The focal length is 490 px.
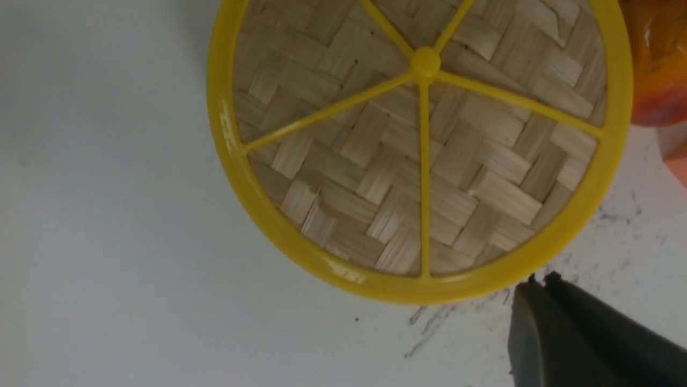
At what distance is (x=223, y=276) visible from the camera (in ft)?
1.098

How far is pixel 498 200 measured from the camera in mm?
241

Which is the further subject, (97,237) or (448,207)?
(97,237)

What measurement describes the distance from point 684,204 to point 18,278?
459 mm

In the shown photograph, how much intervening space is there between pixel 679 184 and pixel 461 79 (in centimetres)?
19.9

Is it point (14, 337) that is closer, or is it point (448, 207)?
point (448, 207)

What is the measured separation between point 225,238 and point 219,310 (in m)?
0.050

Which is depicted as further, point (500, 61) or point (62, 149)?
point (62, 149)

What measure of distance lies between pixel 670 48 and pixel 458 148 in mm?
122

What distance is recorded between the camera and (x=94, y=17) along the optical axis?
1.069 feet

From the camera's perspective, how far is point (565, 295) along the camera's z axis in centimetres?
11.0

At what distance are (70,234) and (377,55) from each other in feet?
0.814

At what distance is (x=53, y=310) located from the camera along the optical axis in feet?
1.111

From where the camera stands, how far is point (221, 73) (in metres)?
0.240

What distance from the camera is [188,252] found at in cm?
33.5

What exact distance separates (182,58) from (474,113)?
0.661 ft

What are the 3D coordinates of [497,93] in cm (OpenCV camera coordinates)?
(7.5, -5.1, 23.7)

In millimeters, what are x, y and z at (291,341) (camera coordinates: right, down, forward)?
(-35, 98, 333)

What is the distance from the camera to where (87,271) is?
338 millimetres

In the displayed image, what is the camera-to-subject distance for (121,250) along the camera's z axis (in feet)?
1.105

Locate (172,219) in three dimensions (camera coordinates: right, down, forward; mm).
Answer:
(-118, 15, 335)
